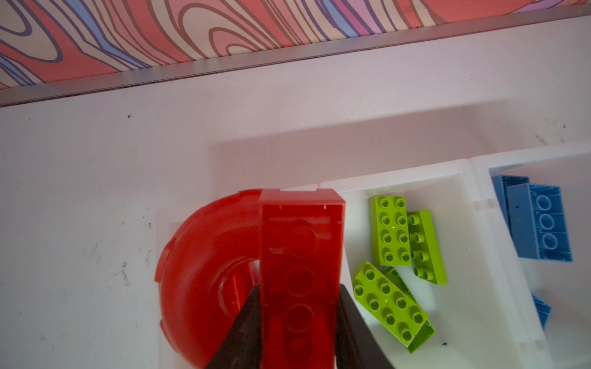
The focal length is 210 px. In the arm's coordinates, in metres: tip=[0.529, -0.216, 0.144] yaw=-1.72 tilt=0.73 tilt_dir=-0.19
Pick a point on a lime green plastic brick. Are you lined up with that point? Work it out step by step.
Lime green plastic brick: at (388, 222)
Going straight down, the gripper lands at: (295, 300)
Gap right in the picture ~ 0.097 m
Gap up in the picture ~ 0.040 m
Picture right, in the arm's axes = (cos(yaw), sin(yaw)) = (cos(-1.72), sin(-1.72)) = (-0.149, -0.989)
Picture up, in the arm's axes = (-sin(yaw), cos(yaw)) = (0.989, -0.149)
Move = gap right * picture right + gap up * picture up = 0.097 * (-0.149, -0.989) + 0.040 * (0.989, -0.149) = (0.025, -0.102) m
Goal = tip + move = (0.529, -0.216) + (0.025, -0.102) = (0.554, -0.318) m
Length of the move = sqrt(0.025**2 + (-0.102)**2) = 0.105 m
Lined up (within 0.02 m)? 0.105 >= 0.02, so no
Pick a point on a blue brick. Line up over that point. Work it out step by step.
Blue brick: at (536, 213)
Going straight down, the gripper lands at: (295, 300)
Gap right in the picture ~ 0.229 m
Gap up in the picture ~ 0.046 m
Picture right, in the arm's axes = (cos(yaw), sin(yaw)) = (cos(-1.72), sin(-1.72)) = (-0.149, -0.989)
Picture up, in the arm's axes = (-sin(yaw), cos(yaw)) = (0.989, -0.149)
Move = gap right * picture right + gap up * picture up = 0.229 * (-0.149, -0.989) + 0.046 * (0.989, -0.149) = (0.011, -0.233) m
Goal = tip + move = (0.529, -0.216) + (0.011, -0.233) = (0.540, -0.449) m
Length of the move = sqrt(0.011**2 + (-0.233)**2) = 0.233 m
Already lined up (within 0.02 m)? 0.233 >= 0.02, so no
